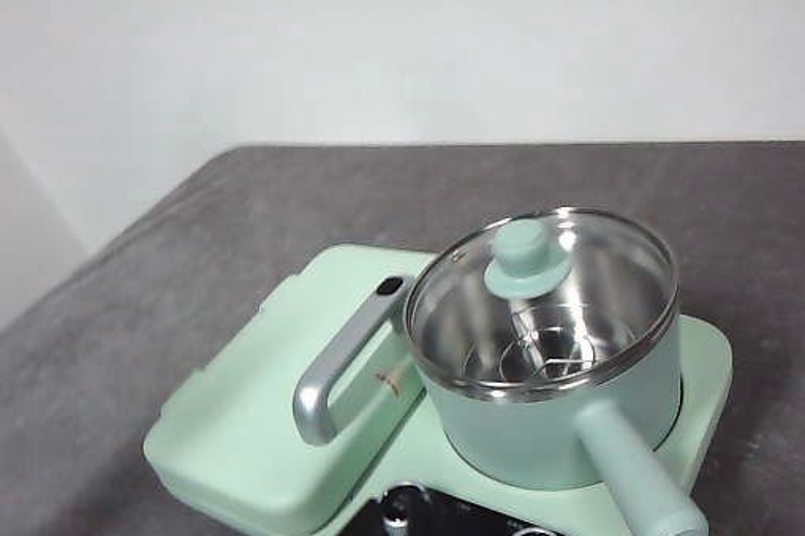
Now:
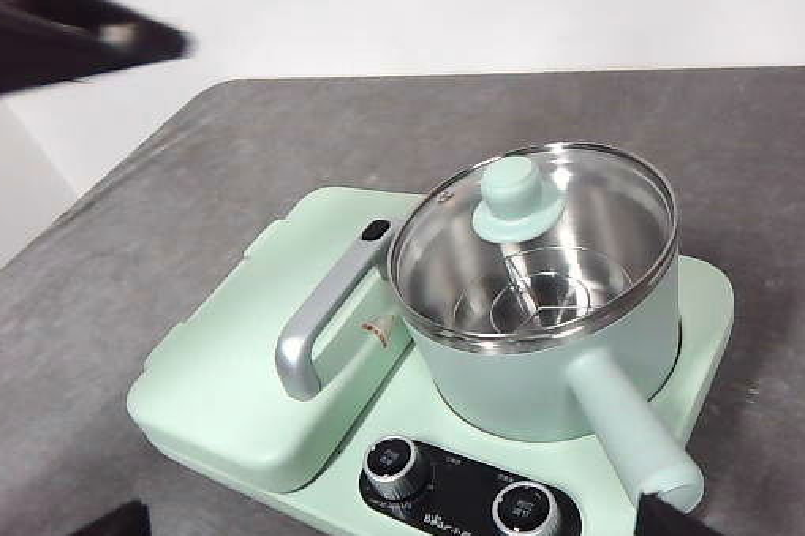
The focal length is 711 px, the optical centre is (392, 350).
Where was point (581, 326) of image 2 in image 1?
[586, 378]
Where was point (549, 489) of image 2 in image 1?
out of view
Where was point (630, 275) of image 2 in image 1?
[632, 332]
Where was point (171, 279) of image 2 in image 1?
[185, 330]
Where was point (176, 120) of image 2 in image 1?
[192, 180]
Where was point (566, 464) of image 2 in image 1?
[575, 511]
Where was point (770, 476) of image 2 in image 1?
[771, 528]
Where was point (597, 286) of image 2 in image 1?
[601, 342]
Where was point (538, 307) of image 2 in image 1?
[545, 360]
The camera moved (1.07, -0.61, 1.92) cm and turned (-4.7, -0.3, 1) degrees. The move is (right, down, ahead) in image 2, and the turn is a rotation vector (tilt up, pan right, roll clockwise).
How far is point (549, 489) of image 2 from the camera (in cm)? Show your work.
Same point in image 1: out of view, so can't triangulate
Depth by eye ≈ 38.1 cm
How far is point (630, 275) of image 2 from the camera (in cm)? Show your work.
Same point in image 1: (632, 332)
Lens distortion: small
Corrected for the turn = (632, 332) rotated by (4.7, 0.3, -1) degrees = (637, 269)
Parallax in x = 637 - 630 = 7 px, too small to triangulate
Depth by eye ≈ 38.5 cm
